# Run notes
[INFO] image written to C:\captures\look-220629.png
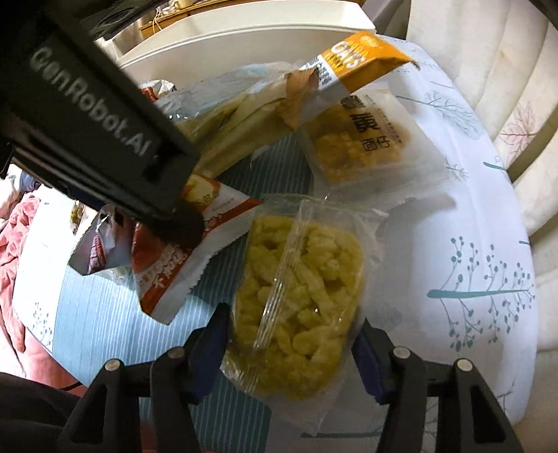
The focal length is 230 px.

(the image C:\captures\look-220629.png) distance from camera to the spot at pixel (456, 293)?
~0.120 meters
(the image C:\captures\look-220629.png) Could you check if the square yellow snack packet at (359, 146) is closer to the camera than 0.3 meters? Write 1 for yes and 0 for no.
1
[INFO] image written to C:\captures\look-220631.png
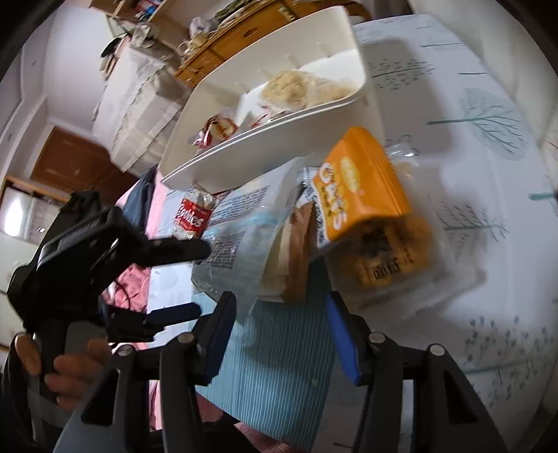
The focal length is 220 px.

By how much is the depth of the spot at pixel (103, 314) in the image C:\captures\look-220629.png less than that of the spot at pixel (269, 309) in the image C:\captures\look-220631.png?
0.076 meters
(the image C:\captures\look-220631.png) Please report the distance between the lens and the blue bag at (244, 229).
~0.153 meters
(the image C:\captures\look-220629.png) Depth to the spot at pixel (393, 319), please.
~0.120 meters
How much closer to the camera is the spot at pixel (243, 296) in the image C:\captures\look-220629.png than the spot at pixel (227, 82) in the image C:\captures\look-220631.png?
0.250 meters
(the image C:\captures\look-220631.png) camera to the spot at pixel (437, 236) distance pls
~0.110 meters
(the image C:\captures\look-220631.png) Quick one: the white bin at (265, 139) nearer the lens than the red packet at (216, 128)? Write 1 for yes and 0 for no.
1
